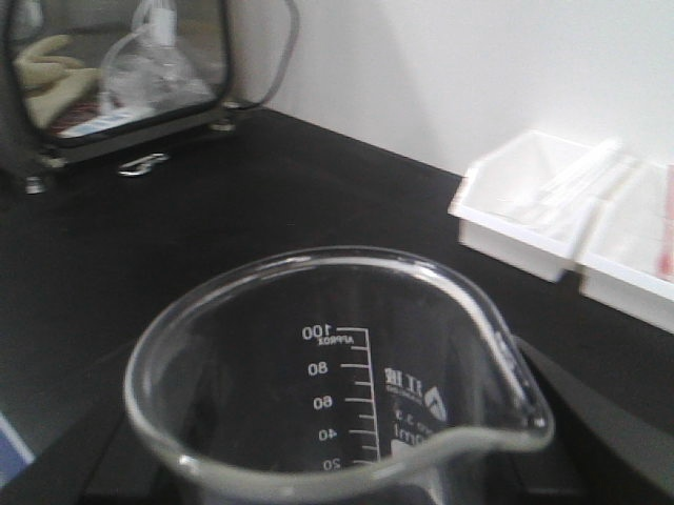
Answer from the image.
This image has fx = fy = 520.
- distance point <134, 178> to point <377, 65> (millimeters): 470
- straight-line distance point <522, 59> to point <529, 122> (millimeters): 95
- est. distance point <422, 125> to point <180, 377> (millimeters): 888
